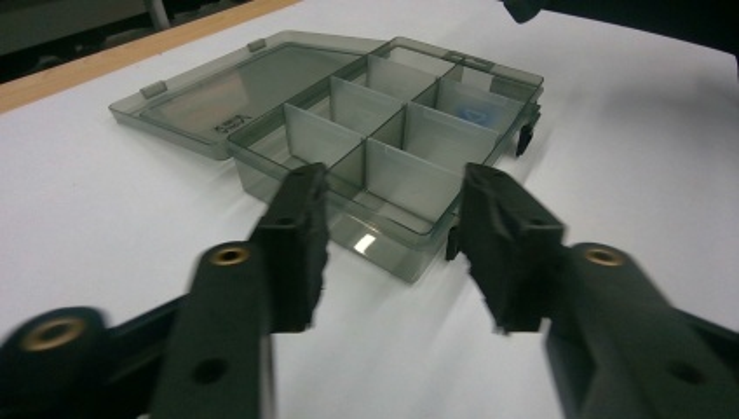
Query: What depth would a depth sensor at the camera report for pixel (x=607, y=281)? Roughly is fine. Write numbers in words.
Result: seven centimetres
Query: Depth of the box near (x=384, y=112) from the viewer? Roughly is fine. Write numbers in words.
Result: twenty-six centimetres
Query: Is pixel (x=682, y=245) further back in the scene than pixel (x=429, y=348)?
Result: yes
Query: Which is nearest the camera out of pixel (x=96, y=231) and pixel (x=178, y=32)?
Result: pixel (x=96, y=231)
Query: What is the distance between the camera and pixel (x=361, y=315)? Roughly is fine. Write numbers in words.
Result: nineteen centimetres
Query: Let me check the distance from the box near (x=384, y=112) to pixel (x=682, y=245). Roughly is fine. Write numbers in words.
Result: twenty centimetres
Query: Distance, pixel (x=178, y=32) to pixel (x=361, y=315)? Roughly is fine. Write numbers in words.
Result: forty-six centimetres
